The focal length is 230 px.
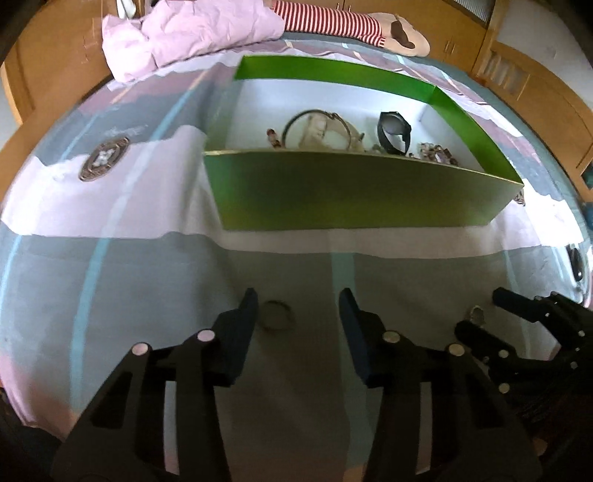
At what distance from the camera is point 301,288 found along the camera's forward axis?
0.144 m

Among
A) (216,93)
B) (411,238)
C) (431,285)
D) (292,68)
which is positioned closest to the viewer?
(431,285)

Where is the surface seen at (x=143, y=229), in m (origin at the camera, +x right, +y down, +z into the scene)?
(-0.122, -0.005, 0.153)

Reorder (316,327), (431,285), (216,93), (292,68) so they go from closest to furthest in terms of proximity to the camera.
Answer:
(316,327), (431,285), (292,68), (216,93)

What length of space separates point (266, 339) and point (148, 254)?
10.4 centimetres

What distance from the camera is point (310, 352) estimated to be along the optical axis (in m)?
0.123

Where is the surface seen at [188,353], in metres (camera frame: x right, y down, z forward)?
(-0.037, 0.040, 0.064)

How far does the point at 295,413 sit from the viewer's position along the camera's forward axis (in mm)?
101

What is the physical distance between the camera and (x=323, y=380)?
11.4 centimetres

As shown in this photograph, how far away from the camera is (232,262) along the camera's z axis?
0.148 m

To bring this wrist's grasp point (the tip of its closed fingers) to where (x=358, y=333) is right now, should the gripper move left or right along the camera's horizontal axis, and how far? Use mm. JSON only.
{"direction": "right", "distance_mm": 25}

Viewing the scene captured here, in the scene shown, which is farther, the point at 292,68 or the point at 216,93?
the point at 216,93

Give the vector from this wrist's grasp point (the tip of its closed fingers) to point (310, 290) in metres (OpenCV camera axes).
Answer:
(0.009, 0.001, 0.013)

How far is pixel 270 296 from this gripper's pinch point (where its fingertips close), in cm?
1.9

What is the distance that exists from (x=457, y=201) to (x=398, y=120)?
0.137 m

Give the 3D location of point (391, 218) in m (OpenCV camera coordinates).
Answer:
(0.072, -0.013, 0.163)

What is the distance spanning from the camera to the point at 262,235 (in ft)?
0.529

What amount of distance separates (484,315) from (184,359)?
0.218 meters

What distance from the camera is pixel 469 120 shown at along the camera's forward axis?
193 mm

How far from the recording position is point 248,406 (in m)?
0.100

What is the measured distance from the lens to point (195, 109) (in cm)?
24.9

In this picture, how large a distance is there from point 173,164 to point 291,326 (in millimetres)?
175

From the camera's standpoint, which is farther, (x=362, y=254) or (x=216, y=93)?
(x=216, y=93)

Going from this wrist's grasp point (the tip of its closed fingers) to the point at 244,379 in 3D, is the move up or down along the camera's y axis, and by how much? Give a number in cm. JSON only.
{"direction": "down", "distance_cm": 4.8}

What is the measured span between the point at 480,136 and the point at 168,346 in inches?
13.84

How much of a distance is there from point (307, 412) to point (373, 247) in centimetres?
12.3

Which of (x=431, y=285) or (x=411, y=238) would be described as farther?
(x=411, y=238)
